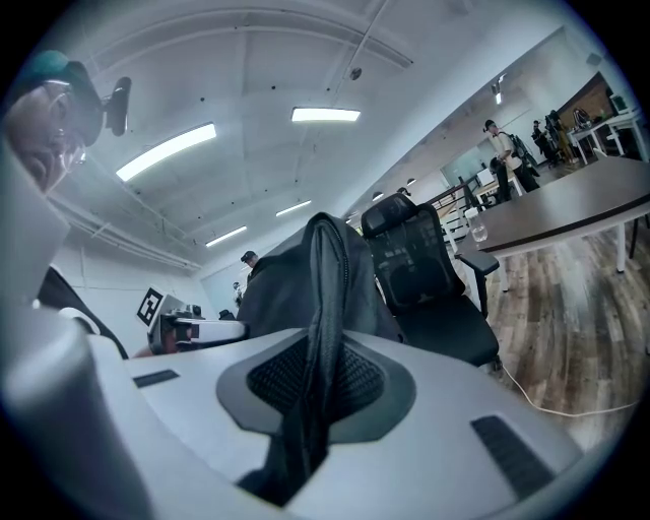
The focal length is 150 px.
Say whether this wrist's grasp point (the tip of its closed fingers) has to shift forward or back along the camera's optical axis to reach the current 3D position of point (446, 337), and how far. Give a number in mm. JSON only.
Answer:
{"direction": "forward", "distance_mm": 418}

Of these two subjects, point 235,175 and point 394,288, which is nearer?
point 394,288

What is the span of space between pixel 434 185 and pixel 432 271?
18.498ft

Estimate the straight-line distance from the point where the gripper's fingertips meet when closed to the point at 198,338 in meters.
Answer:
0.174

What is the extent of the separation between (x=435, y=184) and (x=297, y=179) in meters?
4.794

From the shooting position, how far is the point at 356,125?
2848 mm

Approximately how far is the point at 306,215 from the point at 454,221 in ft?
14.719

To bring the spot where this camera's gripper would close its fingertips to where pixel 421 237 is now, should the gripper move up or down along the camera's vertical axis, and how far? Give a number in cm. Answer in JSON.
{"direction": "up", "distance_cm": 15.8}

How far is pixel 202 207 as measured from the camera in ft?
10.565

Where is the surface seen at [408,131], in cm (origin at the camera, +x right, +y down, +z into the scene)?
(166.4, -247.6, 234.0)

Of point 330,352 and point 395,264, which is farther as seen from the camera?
point 395,264

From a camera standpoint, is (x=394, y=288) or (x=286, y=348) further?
(x=394, y=288)

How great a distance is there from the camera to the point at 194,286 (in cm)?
387.9

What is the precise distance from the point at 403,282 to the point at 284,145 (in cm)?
356.7

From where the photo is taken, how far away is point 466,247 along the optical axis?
61.9cm

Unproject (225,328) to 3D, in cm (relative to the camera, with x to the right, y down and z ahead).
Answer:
(-12.9, 9.5, 16.9)

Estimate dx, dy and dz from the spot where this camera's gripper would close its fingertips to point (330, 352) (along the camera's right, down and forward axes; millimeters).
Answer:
(10, 10, -16)

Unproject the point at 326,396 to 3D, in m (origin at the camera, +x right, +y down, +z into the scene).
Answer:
(0.001, 0.096, 0.083)

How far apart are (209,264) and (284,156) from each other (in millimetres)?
4059

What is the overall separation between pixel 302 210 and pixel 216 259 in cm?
338.5

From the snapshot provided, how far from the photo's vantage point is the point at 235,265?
15.052ft

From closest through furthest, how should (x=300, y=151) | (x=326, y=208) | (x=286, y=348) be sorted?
(x=286, y=348)
(x=300, y=151)
(x=326, y=208)

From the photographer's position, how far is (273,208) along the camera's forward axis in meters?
5.004

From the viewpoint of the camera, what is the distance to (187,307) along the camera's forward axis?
0.205 meters

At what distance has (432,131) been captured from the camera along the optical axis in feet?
6.610

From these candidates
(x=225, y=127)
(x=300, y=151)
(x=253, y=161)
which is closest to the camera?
(x=225, y=127)

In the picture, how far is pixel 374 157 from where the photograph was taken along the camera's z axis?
339.3 centimetres
